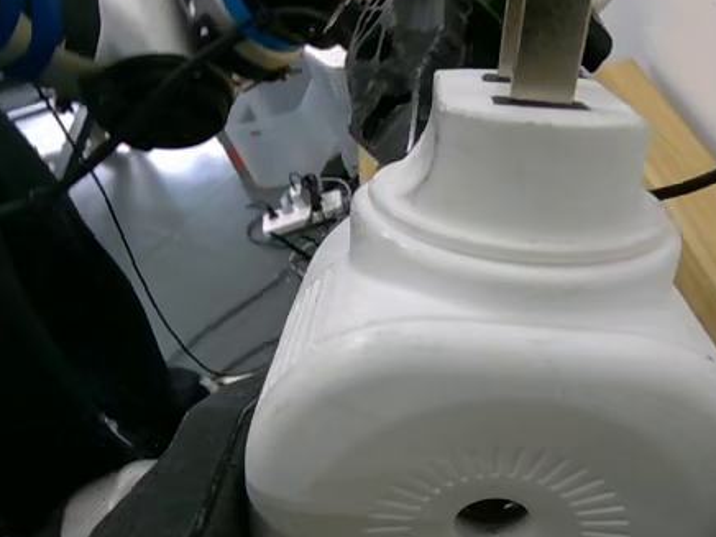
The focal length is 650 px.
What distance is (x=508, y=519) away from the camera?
0.071m

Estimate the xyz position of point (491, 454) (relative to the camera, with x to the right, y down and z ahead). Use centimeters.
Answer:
(1.3, 1.9, 6.2)

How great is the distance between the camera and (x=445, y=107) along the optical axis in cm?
6.7

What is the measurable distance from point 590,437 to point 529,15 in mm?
44

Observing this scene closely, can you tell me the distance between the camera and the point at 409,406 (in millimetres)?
60

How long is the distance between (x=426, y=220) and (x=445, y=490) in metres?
0.028

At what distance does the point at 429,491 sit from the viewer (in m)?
0.065

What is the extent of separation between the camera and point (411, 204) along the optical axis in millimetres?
69

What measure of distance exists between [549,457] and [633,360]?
0.51 inches

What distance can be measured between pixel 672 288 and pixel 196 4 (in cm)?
28.6

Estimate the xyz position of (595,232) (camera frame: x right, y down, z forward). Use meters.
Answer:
(0.024, -0.004, 0.063)

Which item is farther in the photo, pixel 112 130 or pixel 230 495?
pixel 112 130

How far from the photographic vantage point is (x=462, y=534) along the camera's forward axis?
2.75 inches

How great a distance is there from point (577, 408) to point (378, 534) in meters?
0.026

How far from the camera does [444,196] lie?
0.216 ft

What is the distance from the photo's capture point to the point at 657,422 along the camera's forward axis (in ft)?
0.192

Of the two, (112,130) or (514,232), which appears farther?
(112,130)

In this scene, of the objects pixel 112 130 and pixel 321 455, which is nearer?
pixel 321 455

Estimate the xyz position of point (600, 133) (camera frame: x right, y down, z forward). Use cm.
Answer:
(2.3, -1.3, 6.0)

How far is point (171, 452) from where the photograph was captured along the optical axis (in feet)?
0.241
